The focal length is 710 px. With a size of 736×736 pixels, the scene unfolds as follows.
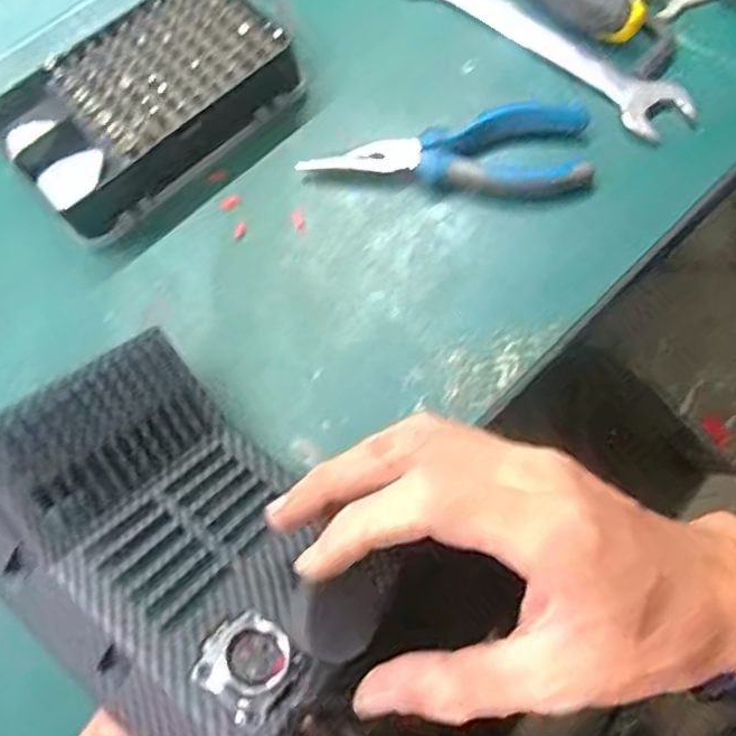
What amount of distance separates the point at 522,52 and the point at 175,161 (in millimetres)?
213

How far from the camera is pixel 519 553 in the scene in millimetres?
233

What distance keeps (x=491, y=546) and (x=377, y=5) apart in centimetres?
34.0

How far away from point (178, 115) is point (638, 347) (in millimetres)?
1000

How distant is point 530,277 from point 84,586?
9.44 inches

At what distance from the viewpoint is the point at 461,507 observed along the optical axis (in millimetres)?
229

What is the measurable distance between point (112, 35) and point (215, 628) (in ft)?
1.01

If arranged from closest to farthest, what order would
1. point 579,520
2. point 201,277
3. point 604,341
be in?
point 579,520, point 201,277, point 604,341

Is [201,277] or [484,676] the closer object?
[484,676]

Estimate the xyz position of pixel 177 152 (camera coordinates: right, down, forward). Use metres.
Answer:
(-0.101, -0.115, 0.367)

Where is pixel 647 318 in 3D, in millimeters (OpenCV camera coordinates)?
(476, -87, 1178)

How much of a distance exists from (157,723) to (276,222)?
0.23 metres

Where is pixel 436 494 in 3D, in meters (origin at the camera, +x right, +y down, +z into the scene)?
(0.022, 0.038, 0.227)

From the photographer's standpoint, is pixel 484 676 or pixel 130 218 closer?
pixel 484 676

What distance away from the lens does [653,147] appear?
37.4cm

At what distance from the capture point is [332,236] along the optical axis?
378mm

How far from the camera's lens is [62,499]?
274 millimetres

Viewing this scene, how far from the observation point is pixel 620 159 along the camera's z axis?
0.37m

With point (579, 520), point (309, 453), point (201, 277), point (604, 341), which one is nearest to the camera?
point (579, 520)

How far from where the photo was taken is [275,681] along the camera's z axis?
0.25 metres

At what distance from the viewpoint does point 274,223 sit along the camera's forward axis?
0.39 m

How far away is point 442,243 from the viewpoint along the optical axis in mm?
369

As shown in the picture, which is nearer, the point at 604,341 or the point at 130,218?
the point at 130,218
